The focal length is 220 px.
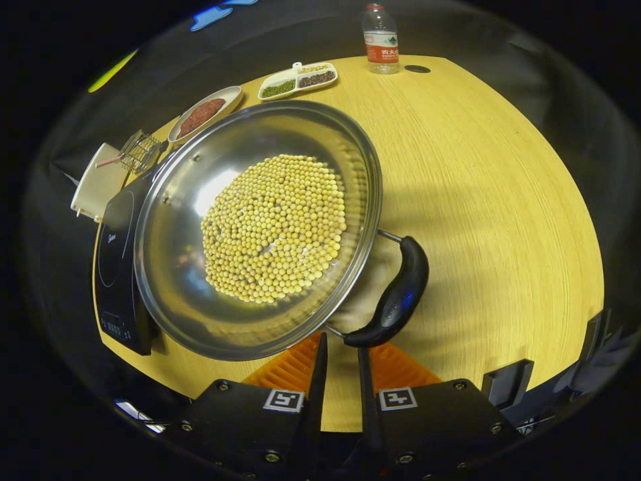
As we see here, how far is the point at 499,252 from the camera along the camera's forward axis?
0.158 m

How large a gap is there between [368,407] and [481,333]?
0.519ft

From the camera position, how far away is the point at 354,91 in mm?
283

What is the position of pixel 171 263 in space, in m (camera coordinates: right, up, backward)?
(-0.189, -0.031, -0.222)

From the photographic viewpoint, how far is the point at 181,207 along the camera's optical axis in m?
0.250

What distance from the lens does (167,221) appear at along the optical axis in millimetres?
238

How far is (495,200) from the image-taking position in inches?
6.84

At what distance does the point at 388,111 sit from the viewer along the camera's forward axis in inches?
9.79

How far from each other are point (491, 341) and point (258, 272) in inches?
9.72

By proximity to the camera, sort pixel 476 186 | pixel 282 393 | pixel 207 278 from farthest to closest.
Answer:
pixel 207 278
pixel 476 186
pixel 282 393

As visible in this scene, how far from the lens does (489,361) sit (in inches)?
4.98

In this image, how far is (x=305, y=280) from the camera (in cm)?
19.1

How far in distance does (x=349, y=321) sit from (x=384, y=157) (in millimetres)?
205

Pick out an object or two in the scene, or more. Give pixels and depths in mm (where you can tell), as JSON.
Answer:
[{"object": "black induction cooktop", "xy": [115, 267]}, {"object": "water bottle", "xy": [380, 40]}, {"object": "steel pot", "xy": [259, 226], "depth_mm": 222}]

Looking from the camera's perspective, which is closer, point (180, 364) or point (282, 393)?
point (282, 393)

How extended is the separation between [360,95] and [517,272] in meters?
0.366

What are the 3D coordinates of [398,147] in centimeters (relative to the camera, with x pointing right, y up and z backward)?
(9.2, 12.9, -22.5)

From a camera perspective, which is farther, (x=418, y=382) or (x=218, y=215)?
(x=218, y=215)
